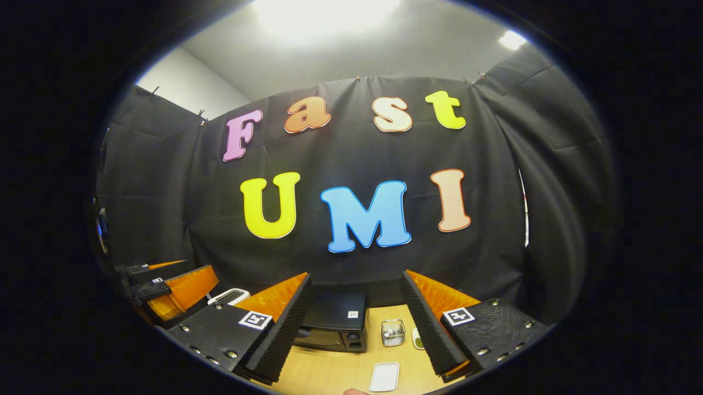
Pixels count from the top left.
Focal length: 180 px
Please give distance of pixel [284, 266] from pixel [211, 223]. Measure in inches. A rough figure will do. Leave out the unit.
18
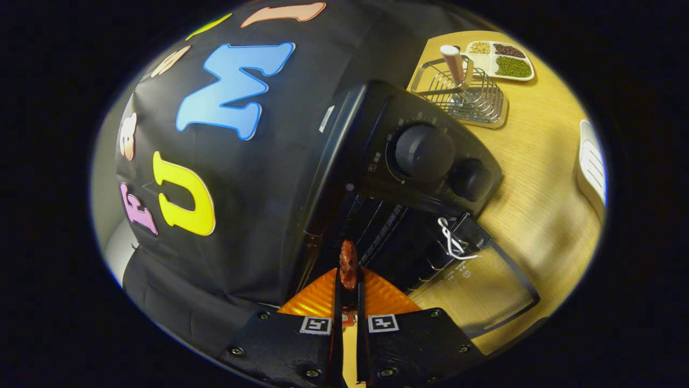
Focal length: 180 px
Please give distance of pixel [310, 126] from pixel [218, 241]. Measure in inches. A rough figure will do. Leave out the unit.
22
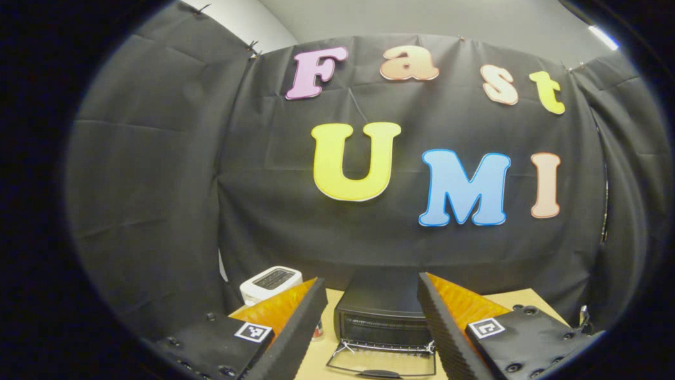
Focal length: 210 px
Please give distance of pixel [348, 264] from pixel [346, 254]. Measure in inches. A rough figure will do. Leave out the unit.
2
